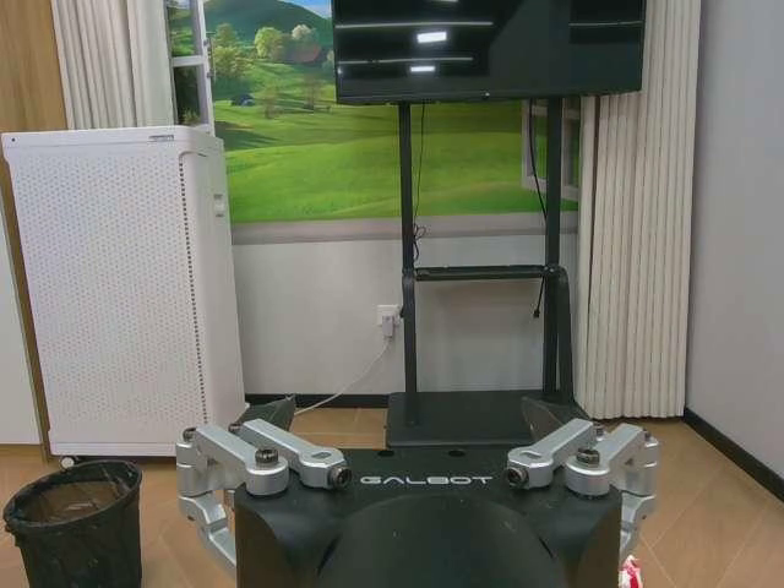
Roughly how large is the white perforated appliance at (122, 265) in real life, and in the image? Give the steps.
Real size: about 100.1 cm
Edges: (111, 130), (138, 455)
Apparent size = sqrt((138 - 111)^2 + (455 - 130)^2) = 326 px
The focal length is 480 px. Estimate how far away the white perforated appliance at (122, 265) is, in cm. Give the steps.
Depth = focal length * real size / apparent size = 480 * 100.1 / 326 = 147.4 cm
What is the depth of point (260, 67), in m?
1.80
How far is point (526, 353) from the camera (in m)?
1.92
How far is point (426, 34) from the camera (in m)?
1.50
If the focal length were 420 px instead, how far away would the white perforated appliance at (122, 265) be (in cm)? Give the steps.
Depth = focal length * real size / apparent size = 420 * 100.1 / 326 = 129.0 cm
